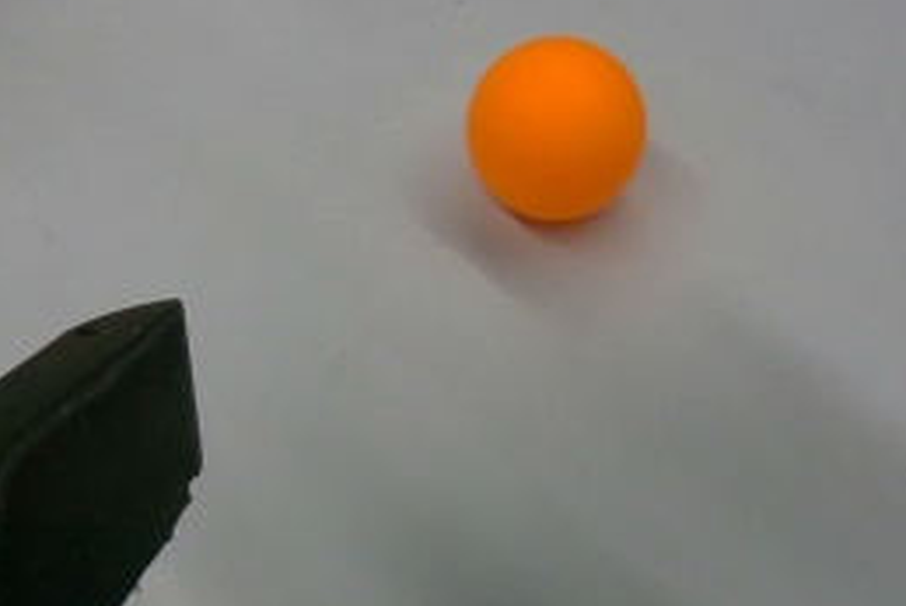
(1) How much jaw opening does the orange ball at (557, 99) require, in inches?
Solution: 1.5 in
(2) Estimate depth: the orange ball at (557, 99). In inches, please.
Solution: 6.0 in
